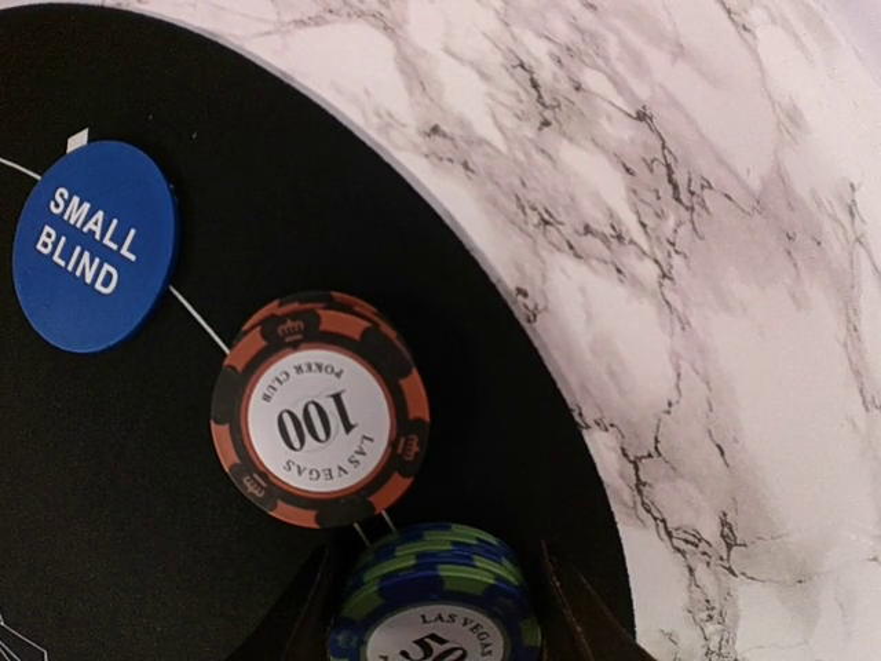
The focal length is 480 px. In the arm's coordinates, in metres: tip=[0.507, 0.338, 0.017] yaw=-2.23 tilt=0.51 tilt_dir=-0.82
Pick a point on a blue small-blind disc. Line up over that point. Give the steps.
Blue small-blind disc: at (97, 233)
Spot straight below the gripper: (434, 568)
Offset right in the image ≈ -0.076 m
Offset up in the image ≈ 0.073 m
Image right, in the arm's axes = (cos(yaw), sin(yaw)) = (cos(-2.23), sin(-2.23)) = (-0.612, -0.790)
Image up, in the arm's axes = (-sin(yaw), cos(yaw)) = (0.790, -0.612)
Move = offset right × image right + offset up × image up = -0.076 × (-0.612, -0.790) + 0.073 × (0.790, -0.612) = (0.104, 0.015) m
New position = tip + move = (0.507, 0.338) + (0.104, 0.015) = (0.611, 0.353) m
Distance to move = √(0.104² + 0.015²) = 0.105 m
Lined up before the move (within 0.02 m)? 0.105 ≥ 0.02, so no
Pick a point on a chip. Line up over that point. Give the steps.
Chip: at (320, 402)
Spot straight below the gripper: (434, 568)
Offset right in the image ≈ -0.021 m
Offset up in the image ≈ 0.038 m
Image right, in the arm's axes = (cos(yaw), sin(yaw)) = (cos(-2.23), sin(-2.23)) = (-0.612, -0.790)
Image up, in the arm's axes = (-sin(yaw), cos(yaw)) = (0.790, -0.612)
Move = offset right × image right + offset up × image up = -0.021 × (-0.612, -0.790) + 0.038 × (0.790, -0.612) = (0.043, -0.007) m
New position = tip + move = (0.507, 0.338) + (0.043, -0.007) = (0.550, 0.331) m
Distance to move = √(0.043² + (-0.007)²) = 0.044 m
Lined up before the move (within 0.02 m)? 0.044 ≥ 0.02, so no
